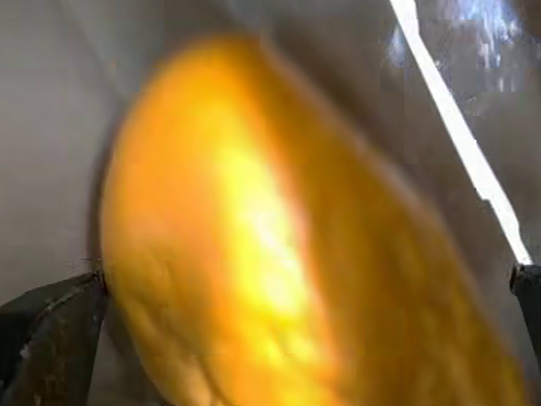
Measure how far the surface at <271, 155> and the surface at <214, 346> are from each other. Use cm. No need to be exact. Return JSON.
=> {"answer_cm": 3}
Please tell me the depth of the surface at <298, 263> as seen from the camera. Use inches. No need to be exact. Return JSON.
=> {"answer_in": 3}
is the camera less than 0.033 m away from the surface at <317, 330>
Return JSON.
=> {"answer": false}
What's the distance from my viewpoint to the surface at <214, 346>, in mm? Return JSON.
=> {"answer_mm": 78}
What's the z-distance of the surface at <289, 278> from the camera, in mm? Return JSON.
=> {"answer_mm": 74}
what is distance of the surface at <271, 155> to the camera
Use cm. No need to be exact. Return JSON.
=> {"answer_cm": 8}
